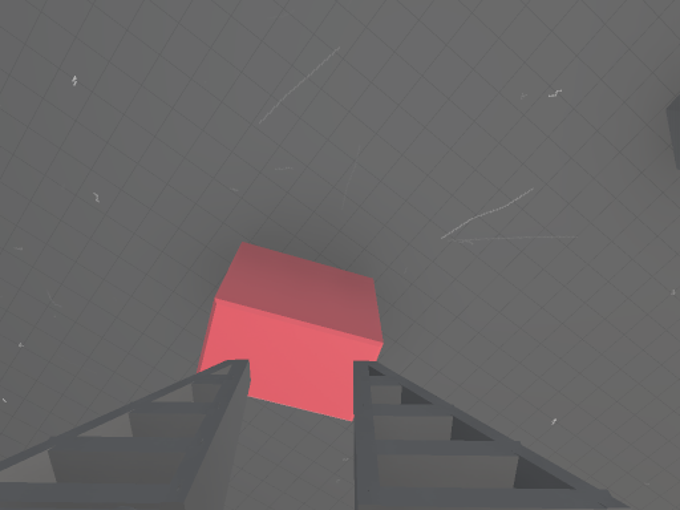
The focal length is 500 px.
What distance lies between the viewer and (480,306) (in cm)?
19.6

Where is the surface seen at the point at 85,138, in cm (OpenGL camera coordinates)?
(-8.7, 4.0, -17.0)

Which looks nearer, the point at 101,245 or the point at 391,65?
the point at 391,65

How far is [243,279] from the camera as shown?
157 mm

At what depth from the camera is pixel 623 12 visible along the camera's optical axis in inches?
6.16

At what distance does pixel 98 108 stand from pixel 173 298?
2.86 inches

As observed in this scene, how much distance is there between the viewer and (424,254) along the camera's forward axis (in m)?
0.187

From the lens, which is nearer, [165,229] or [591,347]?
[165,229]

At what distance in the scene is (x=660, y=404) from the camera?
214 mm

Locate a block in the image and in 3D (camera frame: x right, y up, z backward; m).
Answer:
[294,328], at (-0.013, -0.021, -0.145)

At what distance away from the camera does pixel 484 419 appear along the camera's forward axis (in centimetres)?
21.7

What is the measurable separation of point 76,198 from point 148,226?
26 mm

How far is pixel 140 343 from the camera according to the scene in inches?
7.92

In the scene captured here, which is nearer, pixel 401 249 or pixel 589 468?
pixel 401 249

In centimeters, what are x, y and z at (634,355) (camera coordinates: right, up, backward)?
(12.0, -4.1, -20.5)

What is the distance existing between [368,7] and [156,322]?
0.454ft

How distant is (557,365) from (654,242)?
61mm

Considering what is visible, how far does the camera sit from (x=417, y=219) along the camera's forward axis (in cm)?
18.2
